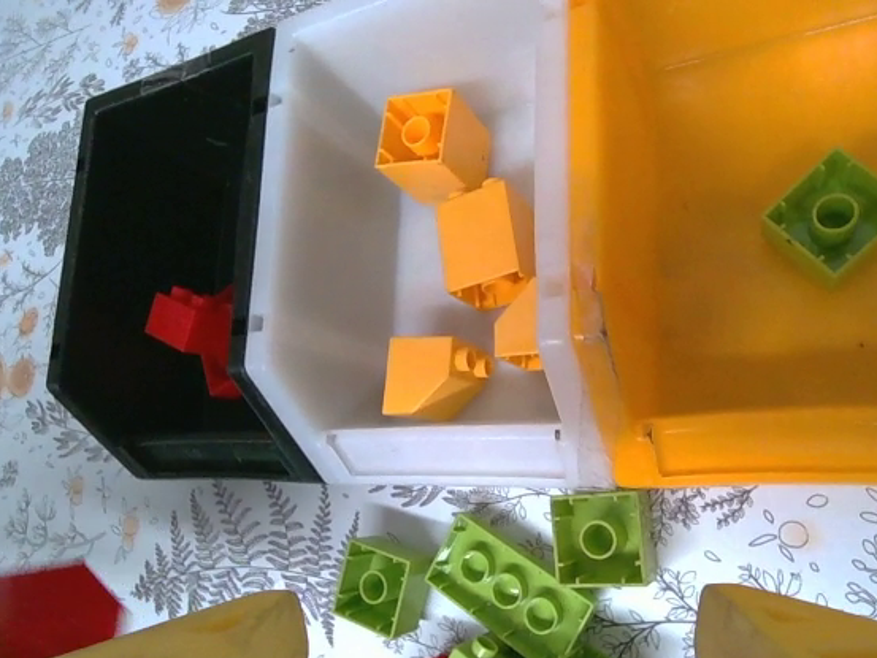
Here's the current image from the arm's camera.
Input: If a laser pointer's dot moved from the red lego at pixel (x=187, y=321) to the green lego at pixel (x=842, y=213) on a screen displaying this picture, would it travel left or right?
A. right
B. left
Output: A
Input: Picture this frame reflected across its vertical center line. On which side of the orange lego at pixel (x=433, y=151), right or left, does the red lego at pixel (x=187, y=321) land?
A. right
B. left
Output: A
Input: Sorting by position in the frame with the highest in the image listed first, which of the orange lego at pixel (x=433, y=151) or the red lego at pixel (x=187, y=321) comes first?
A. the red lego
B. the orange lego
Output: B
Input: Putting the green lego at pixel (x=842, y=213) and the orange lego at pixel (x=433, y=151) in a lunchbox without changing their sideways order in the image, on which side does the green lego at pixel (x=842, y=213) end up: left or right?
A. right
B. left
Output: A
